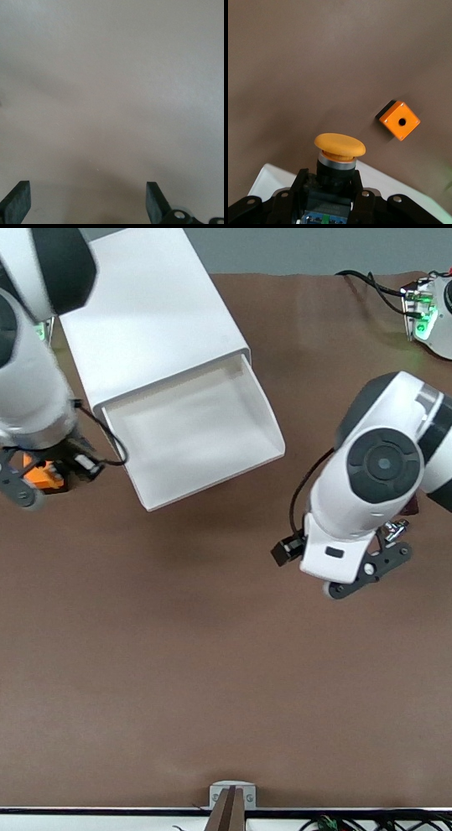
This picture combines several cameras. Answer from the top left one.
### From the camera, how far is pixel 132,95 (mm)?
378 mm

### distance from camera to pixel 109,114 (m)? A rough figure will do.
0.39 m

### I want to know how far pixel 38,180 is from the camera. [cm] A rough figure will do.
42 cm

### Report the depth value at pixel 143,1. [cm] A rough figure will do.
34 cm

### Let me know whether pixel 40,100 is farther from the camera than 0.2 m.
Yes

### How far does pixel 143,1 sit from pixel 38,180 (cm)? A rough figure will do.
41 cm

